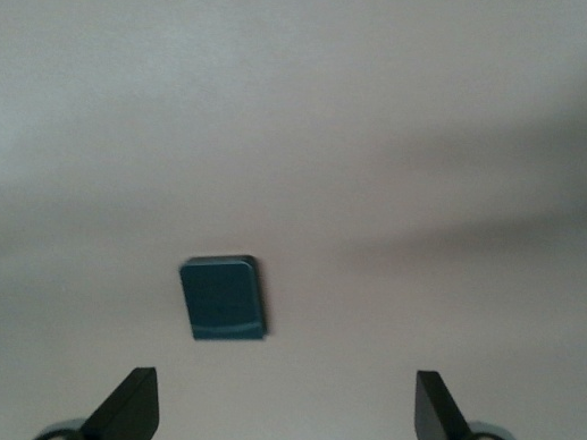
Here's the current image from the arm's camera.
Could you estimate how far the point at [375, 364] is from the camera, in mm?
Somewhere near 419 mm.

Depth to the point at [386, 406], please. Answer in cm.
It's about 43.1 cm away.

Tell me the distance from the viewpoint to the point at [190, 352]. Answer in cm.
Roughly 45.6 cm.

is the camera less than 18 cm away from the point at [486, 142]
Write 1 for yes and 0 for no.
0

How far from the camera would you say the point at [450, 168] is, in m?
That's 0.351 m.

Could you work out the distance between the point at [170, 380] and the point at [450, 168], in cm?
Roughly 35.5 cm in a straight line.

